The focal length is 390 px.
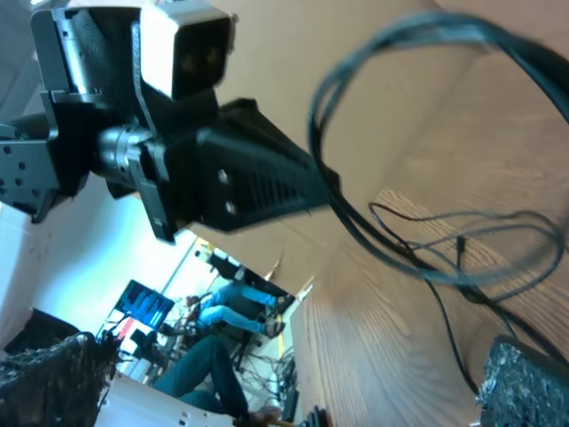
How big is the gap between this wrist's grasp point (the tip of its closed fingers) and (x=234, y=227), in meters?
0.15

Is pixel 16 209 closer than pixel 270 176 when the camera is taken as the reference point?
No

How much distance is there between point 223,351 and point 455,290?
171.6cm

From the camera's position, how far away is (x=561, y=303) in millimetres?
369

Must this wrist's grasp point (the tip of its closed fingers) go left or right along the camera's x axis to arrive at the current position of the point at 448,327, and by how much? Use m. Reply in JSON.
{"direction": "right", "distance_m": 0.208}

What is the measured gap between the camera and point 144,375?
7.654 feet

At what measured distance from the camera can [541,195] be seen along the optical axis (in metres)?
0.47

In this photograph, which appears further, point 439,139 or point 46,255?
point 439,139

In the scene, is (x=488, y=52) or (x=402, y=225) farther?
(x=488, y=52)

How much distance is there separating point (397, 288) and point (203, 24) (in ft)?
1.82

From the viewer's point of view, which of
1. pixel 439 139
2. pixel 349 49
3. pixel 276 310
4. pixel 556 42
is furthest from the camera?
pixel 276 310

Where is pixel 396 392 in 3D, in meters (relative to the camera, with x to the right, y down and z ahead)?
(0.150, 0.239, 0.507)

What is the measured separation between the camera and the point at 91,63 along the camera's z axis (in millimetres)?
247

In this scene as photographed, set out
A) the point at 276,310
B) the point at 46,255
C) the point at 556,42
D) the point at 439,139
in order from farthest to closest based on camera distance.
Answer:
the point at 276,310, the point at 439,139, the point at 556,42, the point at 46,255

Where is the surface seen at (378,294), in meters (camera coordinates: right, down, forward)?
(0.171, 0.147, 0.689)

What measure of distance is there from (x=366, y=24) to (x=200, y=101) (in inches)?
31.61

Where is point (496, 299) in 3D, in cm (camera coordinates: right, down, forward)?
(25.2, 10.2, 44.4)

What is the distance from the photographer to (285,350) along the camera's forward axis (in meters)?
3.10

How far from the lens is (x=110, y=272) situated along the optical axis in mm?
3896

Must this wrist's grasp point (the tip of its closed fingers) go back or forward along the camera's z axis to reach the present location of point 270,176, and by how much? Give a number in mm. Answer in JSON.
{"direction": "forward", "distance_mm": 113}

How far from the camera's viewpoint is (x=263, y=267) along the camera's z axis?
3.305 feet

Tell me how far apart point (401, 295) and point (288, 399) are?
7.326ft

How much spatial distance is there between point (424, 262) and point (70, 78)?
0.54 metres

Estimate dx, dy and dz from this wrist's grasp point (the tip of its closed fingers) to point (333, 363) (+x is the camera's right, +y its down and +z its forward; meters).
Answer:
(0.085, 0.236, 0.597)

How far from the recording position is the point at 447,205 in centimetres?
65.3

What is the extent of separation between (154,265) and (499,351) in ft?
13.41

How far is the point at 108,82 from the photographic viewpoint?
253mm
